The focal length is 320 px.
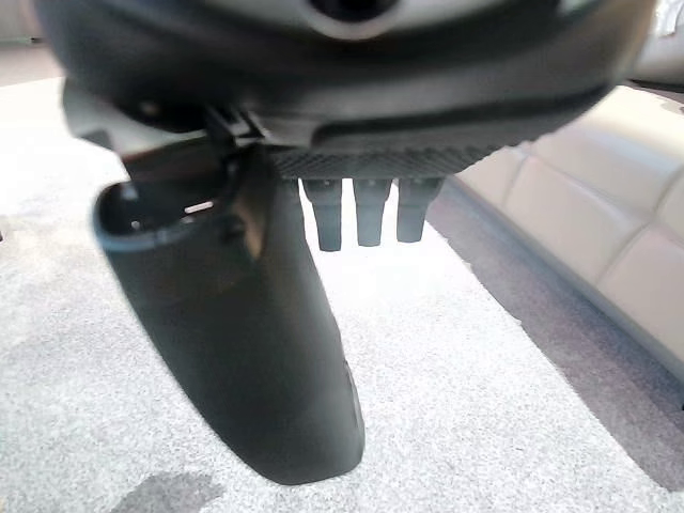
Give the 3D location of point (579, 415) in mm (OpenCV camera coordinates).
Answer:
(327, 203, 438)

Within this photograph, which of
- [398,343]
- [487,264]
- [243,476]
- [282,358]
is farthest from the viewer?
[487,264]

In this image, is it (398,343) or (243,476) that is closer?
(243,476)

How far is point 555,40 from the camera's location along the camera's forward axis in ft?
0.136

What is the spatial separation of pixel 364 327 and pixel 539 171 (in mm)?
445

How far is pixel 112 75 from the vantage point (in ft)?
0.145

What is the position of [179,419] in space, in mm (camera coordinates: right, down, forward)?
(-219, 204, 429)

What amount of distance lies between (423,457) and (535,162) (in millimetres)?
555

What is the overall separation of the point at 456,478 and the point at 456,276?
1.289 feet

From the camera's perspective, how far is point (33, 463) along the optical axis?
0.380 metres

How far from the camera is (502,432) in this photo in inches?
16.42

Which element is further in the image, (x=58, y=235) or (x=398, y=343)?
(x=58, y=235)

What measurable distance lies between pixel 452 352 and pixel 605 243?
0.303 metres

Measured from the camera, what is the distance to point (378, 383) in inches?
18.52

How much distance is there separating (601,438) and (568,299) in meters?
0.287

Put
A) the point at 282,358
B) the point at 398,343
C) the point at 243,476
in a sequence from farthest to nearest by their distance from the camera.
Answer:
the point at 398,343 → the point at 243,476 → the point at 282,358

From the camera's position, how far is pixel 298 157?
0.061m

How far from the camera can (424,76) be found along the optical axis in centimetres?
4.5

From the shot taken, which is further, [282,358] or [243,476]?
[243,476]

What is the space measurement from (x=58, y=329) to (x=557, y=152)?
91.6 cm

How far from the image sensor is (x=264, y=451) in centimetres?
7.4

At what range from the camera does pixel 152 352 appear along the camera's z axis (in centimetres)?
51.4

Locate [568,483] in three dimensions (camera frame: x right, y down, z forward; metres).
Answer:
(0.264, 0.252, 0.370)
